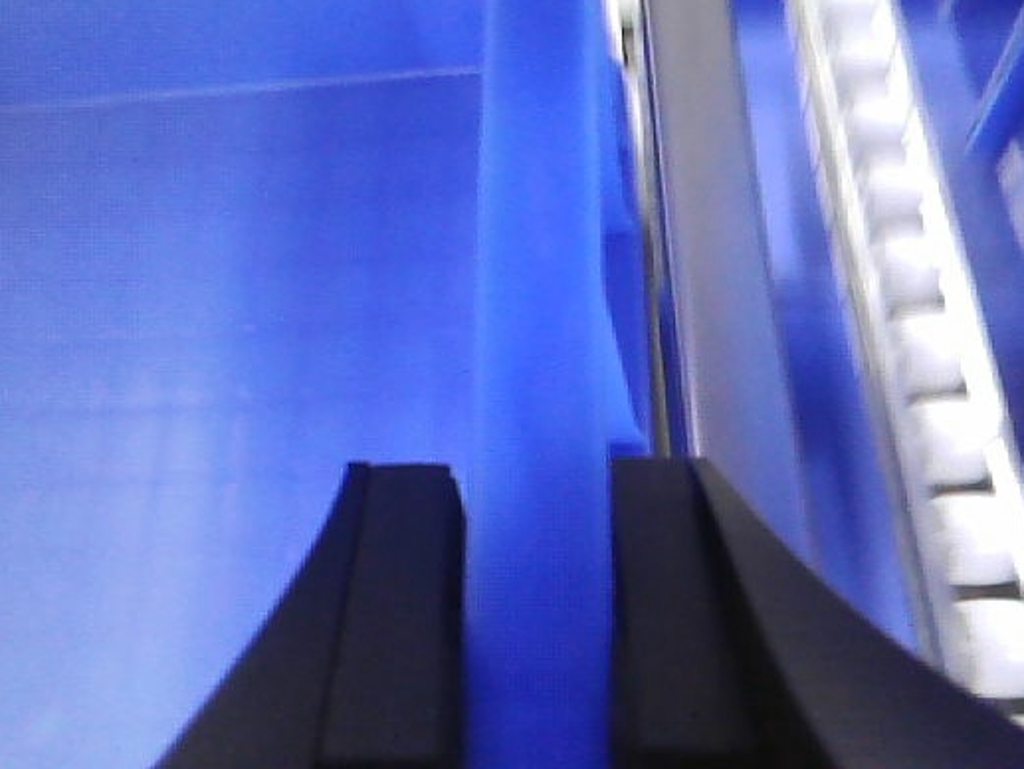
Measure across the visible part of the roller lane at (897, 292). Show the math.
Actual size ≈ 4.4 cm
Opposite edges: (850, 305), (969, 274)
Size in the image = sqrt((969 - 850)^2 + (305 - 274)^2) = 123 px
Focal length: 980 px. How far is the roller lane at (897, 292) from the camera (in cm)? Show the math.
Depth = focal length * actual size / size in the image = 980 * 4.4 / 123 = 35.1 cm
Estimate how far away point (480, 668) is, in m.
0.086
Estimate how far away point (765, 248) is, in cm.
32.4
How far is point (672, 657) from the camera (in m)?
0.081
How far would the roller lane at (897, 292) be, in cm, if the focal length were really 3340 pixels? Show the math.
Depth = focal length * actual size / size in the image = 3340 * 4.4 / 123 = 119.5 cm
